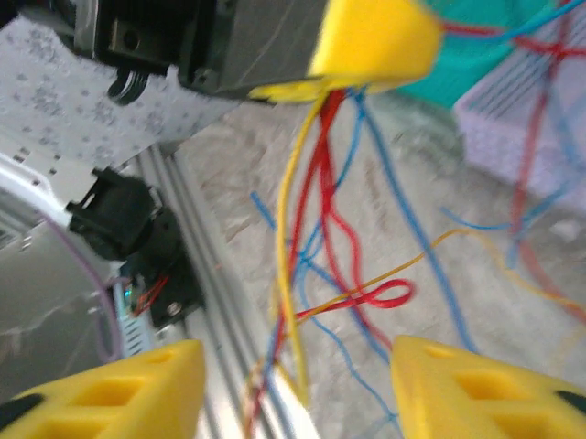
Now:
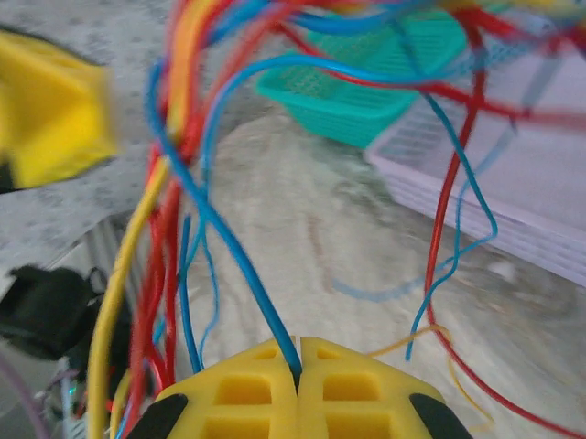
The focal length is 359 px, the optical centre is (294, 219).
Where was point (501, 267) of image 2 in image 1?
[566, 225]
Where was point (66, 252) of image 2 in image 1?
hidden
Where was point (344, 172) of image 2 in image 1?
[406, 123]
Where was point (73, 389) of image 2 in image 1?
[129, 292]
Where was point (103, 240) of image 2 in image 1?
[153, 165]
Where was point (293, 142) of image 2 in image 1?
hidden
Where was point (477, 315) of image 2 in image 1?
[534, 267]
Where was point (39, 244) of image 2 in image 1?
[91, 161]
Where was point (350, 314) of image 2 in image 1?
[404, 254]
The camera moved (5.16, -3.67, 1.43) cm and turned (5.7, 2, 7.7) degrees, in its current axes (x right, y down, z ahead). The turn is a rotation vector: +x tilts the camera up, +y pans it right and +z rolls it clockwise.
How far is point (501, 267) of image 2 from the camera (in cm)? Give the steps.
In image 1: (566, 225)
Lens distortion: small
Without the rotation = (566, 225) rotated by (-5.7, -2, -7.7) degrees = (548, 225)
Shift in x = 548 - 501 = 47 px
Pixels from centre = 548 - 294 = 254 px
Depth = (focal length * move right - pixels from centre * move ahead) / shift = (359 * 5.16 - 254 * 1.43) / 47 = (1852.44 - 363.22) / 47 = 1489.22 / 47 = 31.7 cm
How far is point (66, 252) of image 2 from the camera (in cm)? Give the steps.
In image 1: hidden, so can't triangulate
Depth by eye ~ 67.5 cm
